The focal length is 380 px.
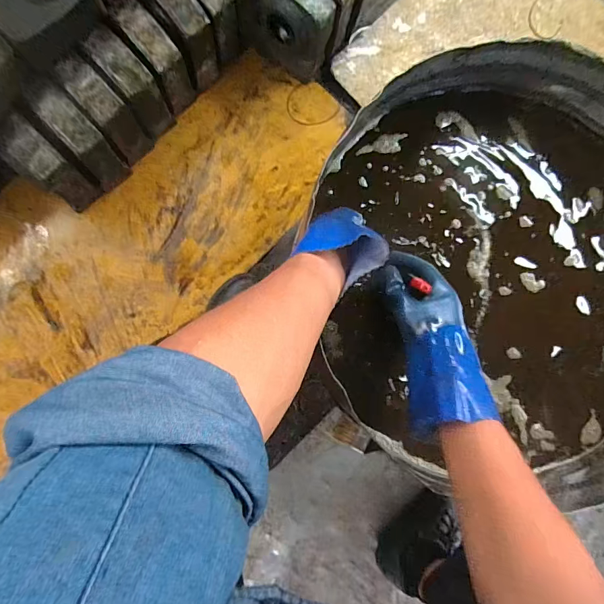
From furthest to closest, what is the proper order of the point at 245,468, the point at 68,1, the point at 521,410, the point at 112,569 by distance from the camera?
the point at 68,1 → the point at 521,410 → the point at 245,468 → the point at 112,569

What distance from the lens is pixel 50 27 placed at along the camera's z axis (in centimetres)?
65.9

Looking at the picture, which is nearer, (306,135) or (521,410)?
(521,410)

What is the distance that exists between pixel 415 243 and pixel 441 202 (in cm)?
7.4

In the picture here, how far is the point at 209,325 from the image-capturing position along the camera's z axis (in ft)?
0.80

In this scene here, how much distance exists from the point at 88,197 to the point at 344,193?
56.5cm

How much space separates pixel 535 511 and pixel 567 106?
1.919 feet

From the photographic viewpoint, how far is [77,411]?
0.17m

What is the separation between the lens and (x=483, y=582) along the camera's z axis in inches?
12.07

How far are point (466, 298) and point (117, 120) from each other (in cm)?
70.5

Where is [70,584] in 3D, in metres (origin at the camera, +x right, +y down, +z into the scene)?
(-0.073, 0.089, 0.120)

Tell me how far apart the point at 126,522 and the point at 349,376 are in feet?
1.35

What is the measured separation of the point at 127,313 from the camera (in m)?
0.83

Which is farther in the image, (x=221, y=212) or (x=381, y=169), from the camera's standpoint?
(x=221, y=212)

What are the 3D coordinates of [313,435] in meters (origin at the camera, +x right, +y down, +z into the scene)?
(0.023, 0.277, 0.790)

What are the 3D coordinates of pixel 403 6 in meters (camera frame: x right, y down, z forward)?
(0.258, -0.751, 0.971)

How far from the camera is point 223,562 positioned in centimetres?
16.6

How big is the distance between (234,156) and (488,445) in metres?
0.78

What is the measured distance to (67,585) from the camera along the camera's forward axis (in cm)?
12.0

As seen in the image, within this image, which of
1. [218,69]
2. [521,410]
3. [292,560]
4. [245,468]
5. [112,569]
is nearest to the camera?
[112,569]

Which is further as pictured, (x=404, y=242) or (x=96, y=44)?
(x=96, y=44)

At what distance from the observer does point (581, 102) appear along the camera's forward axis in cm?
56.8

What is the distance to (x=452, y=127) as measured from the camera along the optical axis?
568mm
